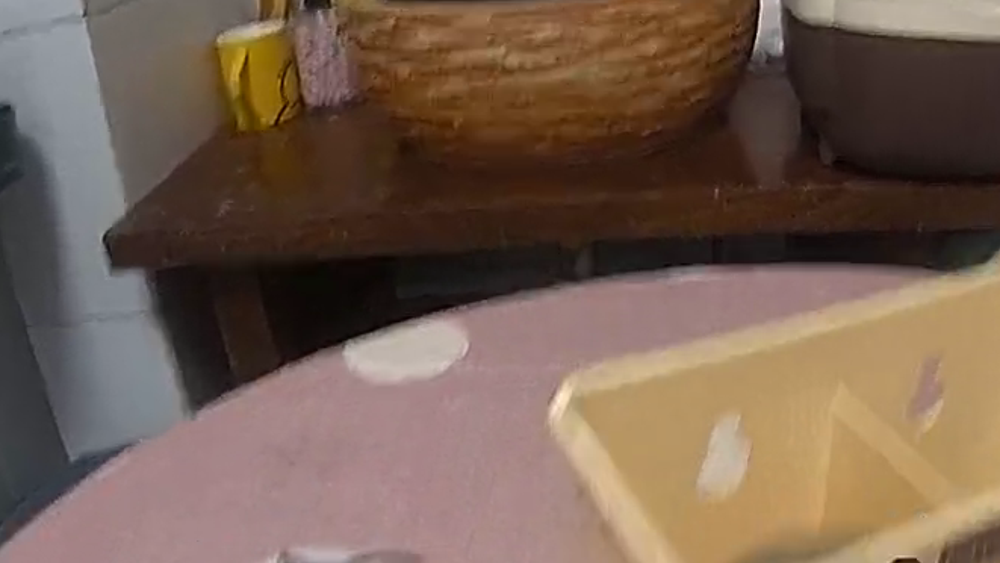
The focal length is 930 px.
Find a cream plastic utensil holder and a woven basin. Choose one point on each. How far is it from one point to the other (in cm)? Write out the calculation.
Cream plastic utensil holder: at (758, 471), depth ≈ 20.9 cm
Woven basin: at (515, 61), depth ≈ 68.2 cm
Gap in the image plane ≈ 24.1 cm
Depth gap = 68.2 − 20.9 = 47.3 cm
Total distance = √(gap in the image plane² + depth gap²) = √(24.1² + 47.3²) = 53.1 cm
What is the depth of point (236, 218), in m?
0.73
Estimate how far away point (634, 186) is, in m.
0.70
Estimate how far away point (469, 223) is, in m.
0.71
